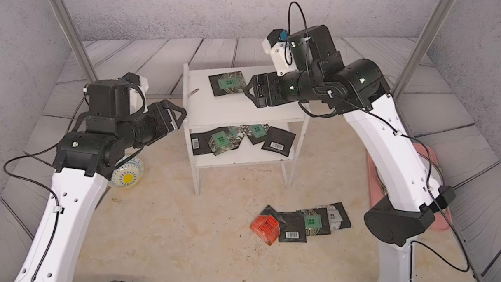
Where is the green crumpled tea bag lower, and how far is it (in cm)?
(228, 139), 88.7 cm
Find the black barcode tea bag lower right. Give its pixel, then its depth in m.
(276, 140), 0.892 m
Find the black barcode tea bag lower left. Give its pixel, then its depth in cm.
(199, 142), 89.1 cm
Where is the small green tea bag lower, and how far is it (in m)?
(257, 133), 0.908 m
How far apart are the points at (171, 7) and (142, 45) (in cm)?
18.5
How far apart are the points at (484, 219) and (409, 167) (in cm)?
60.1
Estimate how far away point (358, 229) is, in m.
0.89
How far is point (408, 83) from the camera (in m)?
1.20
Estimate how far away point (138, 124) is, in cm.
57.5
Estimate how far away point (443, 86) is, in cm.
99.8
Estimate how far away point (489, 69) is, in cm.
82.3
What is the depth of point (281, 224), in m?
0.89
